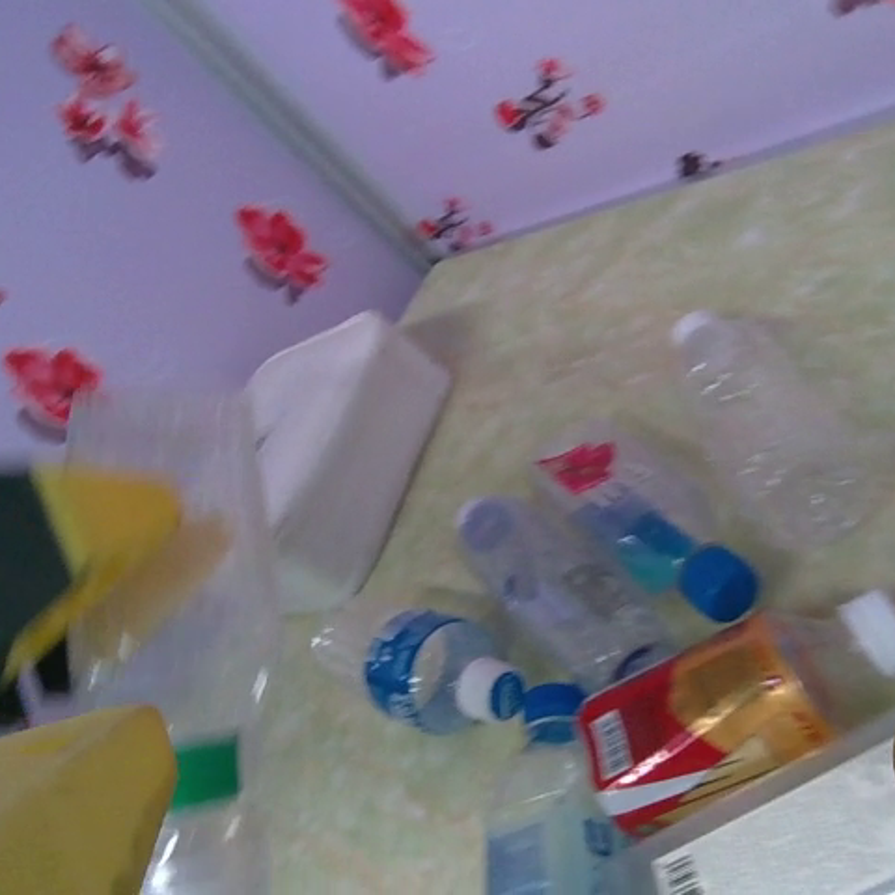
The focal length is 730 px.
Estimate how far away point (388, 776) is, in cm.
43.5
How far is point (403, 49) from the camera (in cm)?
67.5
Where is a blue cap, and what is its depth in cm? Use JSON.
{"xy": [718, 582], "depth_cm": 31.3}
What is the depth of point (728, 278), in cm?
49.9
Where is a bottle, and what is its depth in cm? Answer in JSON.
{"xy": [569, 605], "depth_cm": 35.2}
